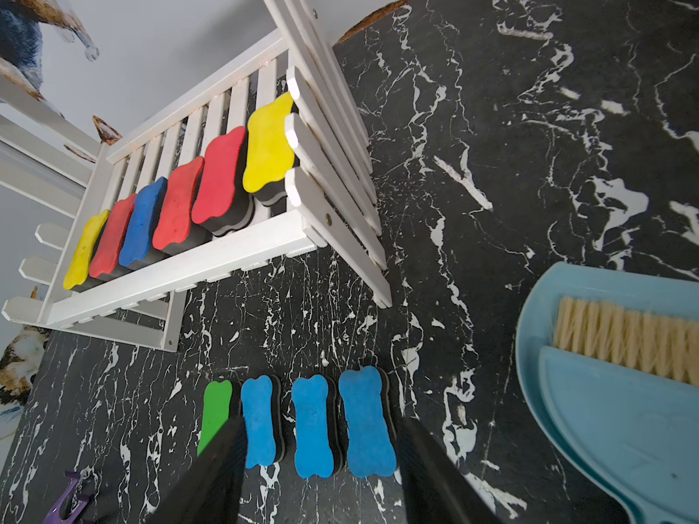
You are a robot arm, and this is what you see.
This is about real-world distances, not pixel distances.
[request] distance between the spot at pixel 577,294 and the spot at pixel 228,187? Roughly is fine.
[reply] approx 25 cm
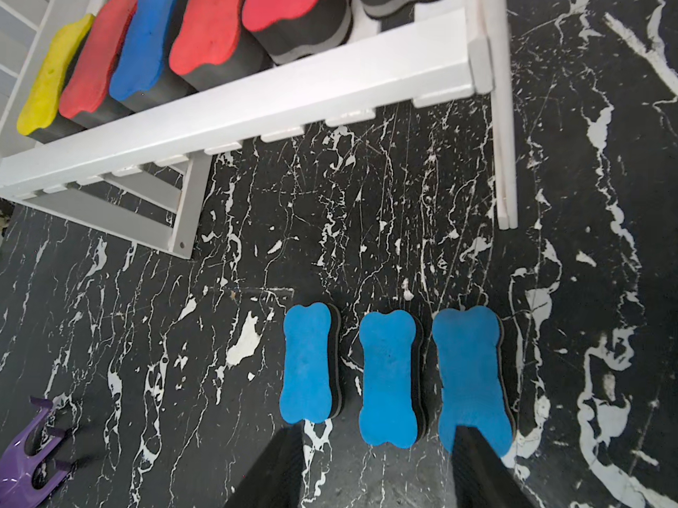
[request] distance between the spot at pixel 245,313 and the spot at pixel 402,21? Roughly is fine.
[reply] approx 24 cm
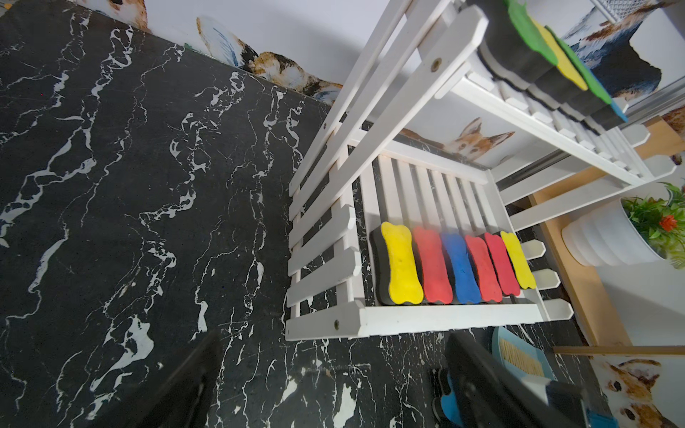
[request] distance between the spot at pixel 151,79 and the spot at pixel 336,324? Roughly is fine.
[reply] approx 41 cm
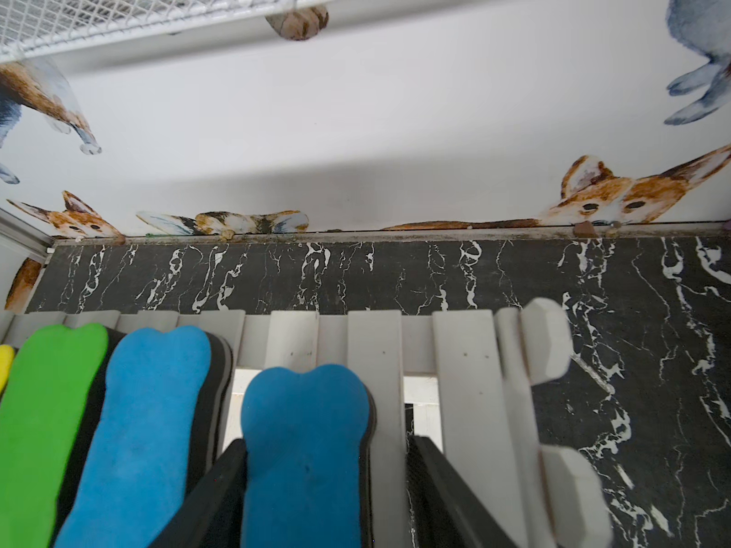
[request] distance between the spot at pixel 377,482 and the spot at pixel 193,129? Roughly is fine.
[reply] approx 39 cm
